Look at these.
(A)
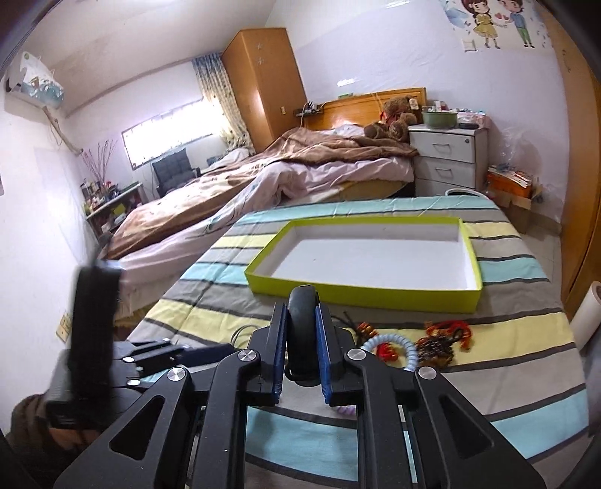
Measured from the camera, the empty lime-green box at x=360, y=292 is 227 millimeters away.
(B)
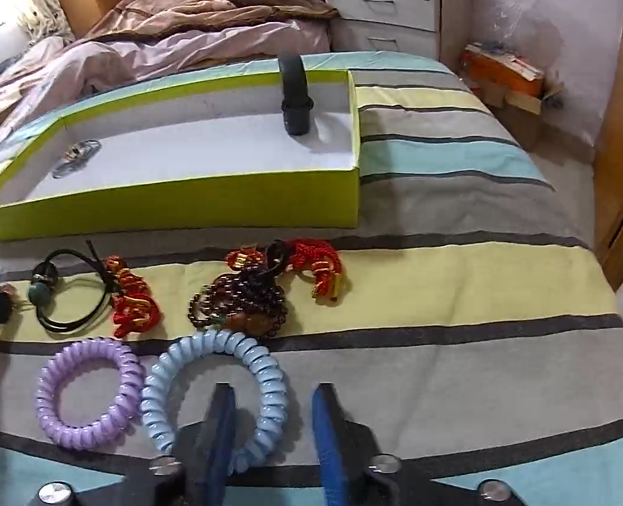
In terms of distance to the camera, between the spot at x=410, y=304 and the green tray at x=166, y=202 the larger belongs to the green tray at x=166, y=202.
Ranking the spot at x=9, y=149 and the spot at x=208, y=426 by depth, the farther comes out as the spot at x=9, y=149.
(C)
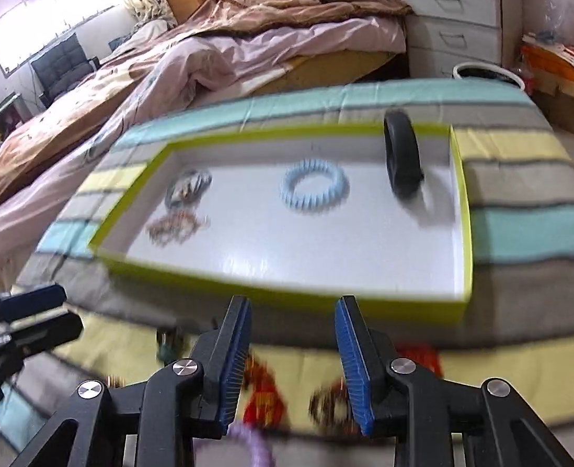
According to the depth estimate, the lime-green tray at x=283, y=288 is 163 millimeters from the camera.
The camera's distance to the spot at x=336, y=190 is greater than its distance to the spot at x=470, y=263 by 97 millimeters.
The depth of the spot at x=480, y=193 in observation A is 877 millimeters.
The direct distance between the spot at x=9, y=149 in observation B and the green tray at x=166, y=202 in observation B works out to 390 millimeters.
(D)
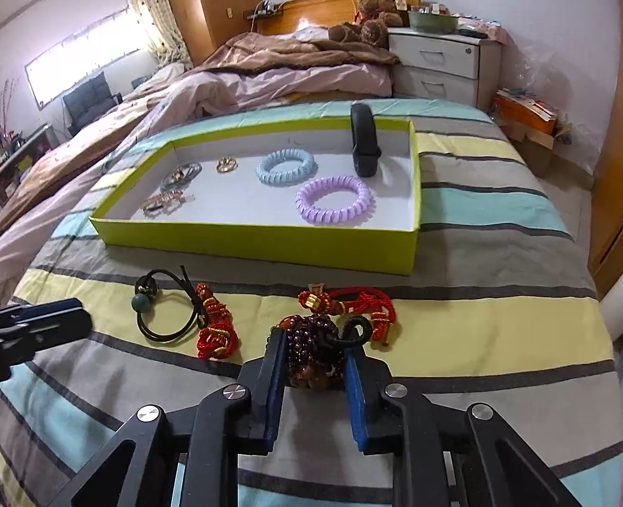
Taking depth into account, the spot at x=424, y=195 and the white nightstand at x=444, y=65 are 1028 millimeters apart.
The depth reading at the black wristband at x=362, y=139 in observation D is 196 millimeters.
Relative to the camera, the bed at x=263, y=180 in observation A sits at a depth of 797 millimeters.
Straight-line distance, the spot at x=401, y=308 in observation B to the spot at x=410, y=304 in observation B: 5 millimeters.
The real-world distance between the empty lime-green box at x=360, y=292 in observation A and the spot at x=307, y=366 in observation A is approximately 139 millimeters.
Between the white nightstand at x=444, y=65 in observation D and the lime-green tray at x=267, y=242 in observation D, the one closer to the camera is the lime-green tray.
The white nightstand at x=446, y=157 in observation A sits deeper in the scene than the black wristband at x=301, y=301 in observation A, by 825 millimeters.
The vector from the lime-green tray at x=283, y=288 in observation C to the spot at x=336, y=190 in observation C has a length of 104 millimeters.
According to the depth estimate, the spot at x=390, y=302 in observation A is 220 millimeters from the camera.
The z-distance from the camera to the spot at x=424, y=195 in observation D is 201 millimeters.
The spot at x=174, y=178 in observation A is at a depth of 2332 millimeters.
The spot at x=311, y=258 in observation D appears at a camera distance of 165 millimeters.
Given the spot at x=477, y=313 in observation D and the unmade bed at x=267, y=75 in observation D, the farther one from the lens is the unmade bed at x=267, y=75 in observation D.
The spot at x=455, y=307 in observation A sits 189 millimeters from the camera.
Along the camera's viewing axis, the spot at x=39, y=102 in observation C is 1919 millimeters out.
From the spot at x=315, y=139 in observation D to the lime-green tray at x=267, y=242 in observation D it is 149 millimeters.
